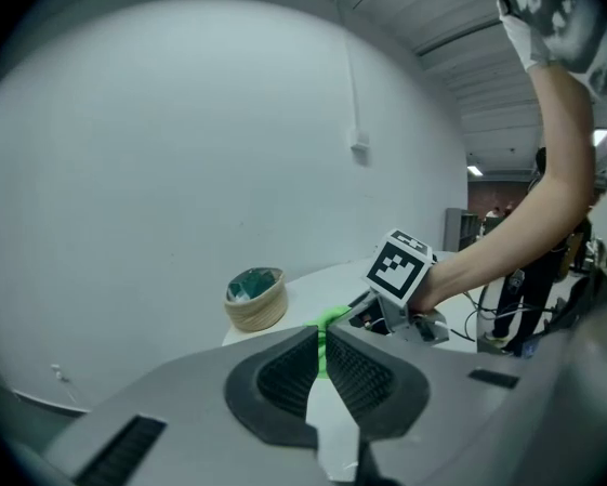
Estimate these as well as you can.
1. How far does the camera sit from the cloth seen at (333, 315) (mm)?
260 mm
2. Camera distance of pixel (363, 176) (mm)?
726 mm
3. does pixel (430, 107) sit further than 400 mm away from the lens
Yes
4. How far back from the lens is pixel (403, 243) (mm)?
172 mm
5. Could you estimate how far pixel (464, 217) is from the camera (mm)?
1137 mm
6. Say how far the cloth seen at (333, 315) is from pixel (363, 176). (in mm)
687 mm
